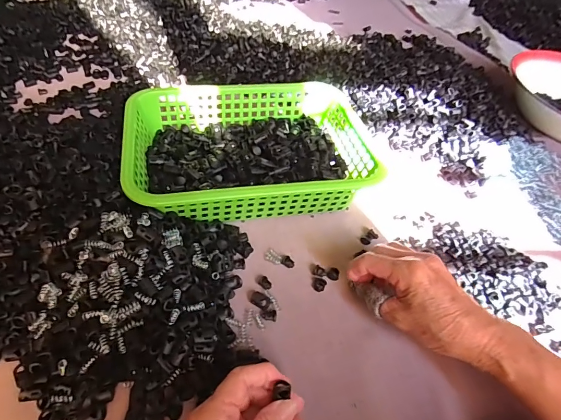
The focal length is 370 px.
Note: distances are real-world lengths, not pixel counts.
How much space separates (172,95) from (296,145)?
186mm

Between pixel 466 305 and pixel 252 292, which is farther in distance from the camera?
pixel 252 292

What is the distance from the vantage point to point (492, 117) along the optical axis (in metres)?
0.662

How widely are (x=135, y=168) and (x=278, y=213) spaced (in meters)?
0.175

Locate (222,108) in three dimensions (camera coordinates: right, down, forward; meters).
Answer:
(-0.085, -0.148, 0.530)

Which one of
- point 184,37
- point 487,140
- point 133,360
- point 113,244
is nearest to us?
point 133,360

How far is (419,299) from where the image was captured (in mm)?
324

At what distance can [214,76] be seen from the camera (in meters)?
0.670

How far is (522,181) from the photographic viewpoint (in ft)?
1.912

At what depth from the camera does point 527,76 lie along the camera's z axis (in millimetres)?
763

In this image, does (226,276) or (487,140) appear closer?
(226,276)

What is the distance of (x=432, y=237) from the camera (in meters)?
0.479

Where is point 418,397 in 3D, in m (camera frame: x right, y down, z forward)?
(0.124, 0.170, 0.346)

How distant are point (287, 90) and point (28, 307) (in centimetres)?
42.9

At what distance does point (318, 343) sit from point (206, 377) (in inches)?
4.45

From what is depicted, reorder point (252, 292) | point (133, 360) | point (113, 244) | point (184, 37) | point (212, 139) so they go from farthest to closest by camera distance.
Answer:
1. point (184, 37)
2. point (212, 139)
3. point (252, 292)
4. point (113, 244)
5. point (133, 360)

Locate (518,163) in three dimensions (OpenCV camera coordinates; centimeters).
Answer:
(36.7, -7.2, 60.6)

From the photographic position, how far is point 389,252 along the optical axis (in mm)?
365

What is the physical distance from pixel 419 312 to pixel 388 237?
158 mm

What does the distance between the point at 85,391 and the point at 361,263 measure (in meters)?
0.270

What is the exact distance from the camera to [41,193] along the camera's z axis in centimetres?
37.4

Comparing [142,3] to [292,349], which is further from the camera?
[142,3]

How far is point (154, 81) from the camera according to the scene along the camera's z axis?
0.658 meters
